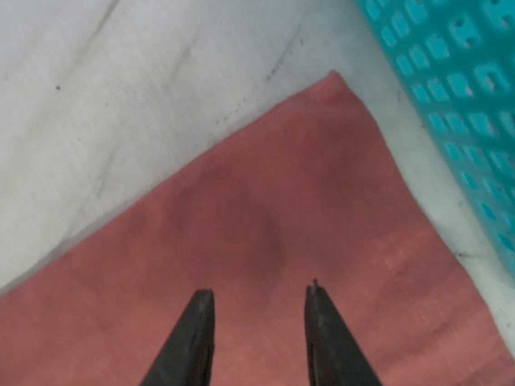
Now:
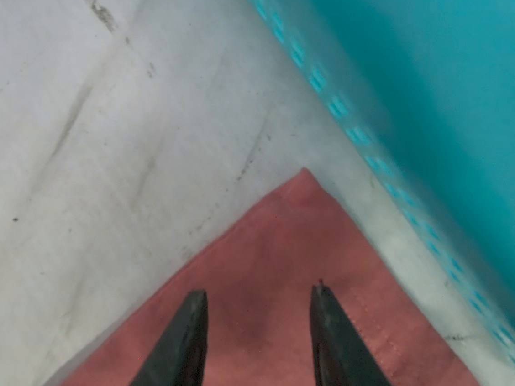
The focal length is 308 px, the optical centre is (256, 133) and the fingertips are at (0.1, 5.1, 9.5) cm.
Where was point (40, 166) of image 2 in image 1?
[83, 42]
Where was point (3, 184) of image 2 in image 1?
[49, 54]
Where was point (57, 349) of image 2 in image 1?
[89, 207]
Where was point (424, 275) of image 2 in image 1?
[440, 192]
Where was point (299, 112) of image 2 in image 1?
[334, 20]
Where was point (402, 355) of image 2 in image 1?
[409, 260]
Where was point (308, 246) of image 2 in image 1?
[328, 146]
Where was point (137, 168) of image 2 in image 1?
[172, 55]
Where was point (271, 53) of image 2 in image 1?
out of view
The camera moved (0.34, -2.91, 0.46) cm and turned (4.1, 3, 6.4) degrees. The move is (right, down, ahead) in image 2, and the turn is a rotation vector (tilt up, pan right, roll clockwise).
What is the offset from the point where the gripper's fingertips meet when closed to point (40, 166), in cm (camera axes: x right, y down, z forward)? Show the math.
In image 1: (83, 42)
Lens distortion: small, but non-square pixels can throw off triangulation
Depth: about 11.9 cm
Right of the camera = (x - centre x) * depth / focal length = (40 - 256) * 11.9 / 308 = -8.3 cm
Down from the camera = (y - centre y) * depth / focal length = (166 - 133) * 11.9 / 308 = 1.3 cm
Offset = (right, down, depth) - fingertips = (-8.3, 1.3, 11.9) - (0.1, 5.1, 9.5) = (-8.4, -3.8, 2.4) cm
Between the fingers? no
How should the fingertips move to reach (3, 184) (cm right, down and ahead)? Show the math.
In image 1: (49, 54)
Lens distortion: small, but non-square pixels can throw off triangulation
Depth: about 11.7 cm
Right of the camera = (x - centre x) * depth / focal length = (3 - 256) * 11.7 / 308 = -9.6 cm
Down from the camera = (y - centre y) * depth / focal length = (184 - 133) * 11.7 / 308 = 1.9 cm
Offset = (right, down, depth) - fingertips = (-9.6, 1.9, 11.7) - (0.1, 5.1, 9.5) = (-9.7, -3.2, 2.2) cm
Between the fingers? no
